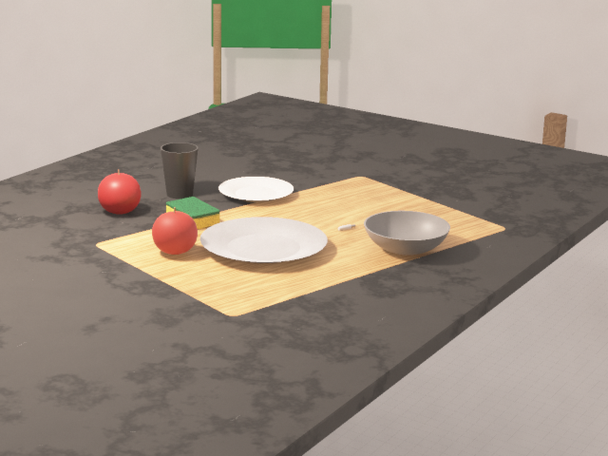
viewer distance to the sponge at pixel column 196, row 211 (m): 2.37
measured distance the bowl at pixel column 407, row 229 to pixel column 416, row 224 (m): 0.02
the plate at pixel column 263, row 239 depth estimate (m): 2.31
